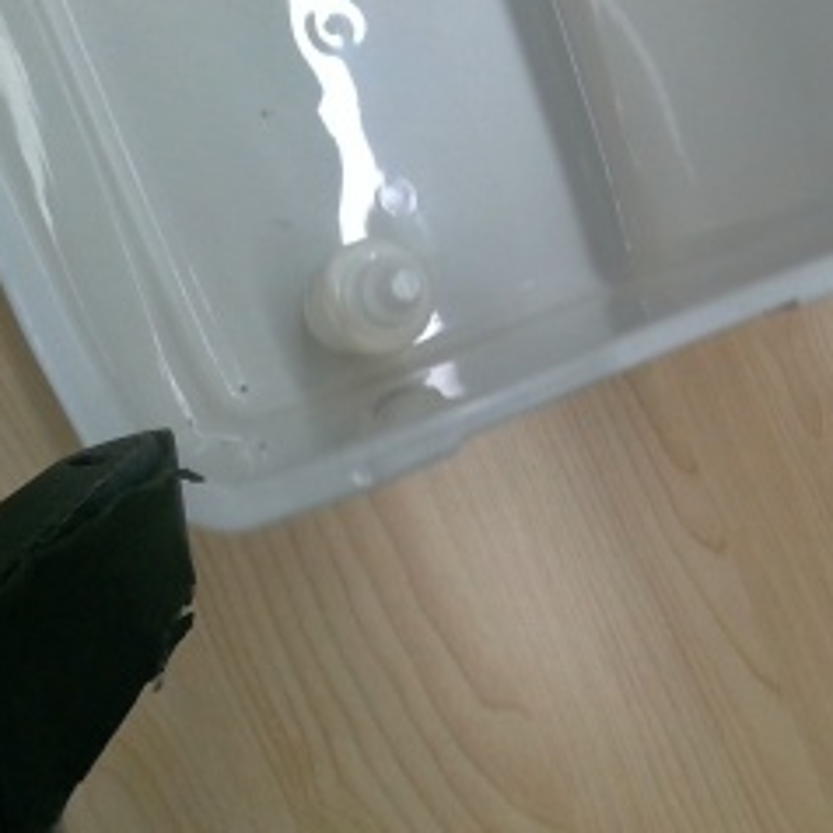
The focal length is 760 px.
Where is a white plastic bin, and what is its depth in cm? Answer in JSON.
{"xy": [89, 390], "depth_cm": 11.1}
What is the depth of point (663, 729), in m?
0.285
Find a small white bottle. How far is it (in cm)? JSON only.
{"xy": [362, 302], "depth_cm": 23.8}
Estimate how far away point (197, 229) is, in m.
0.231
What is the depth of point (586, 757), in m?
0.276
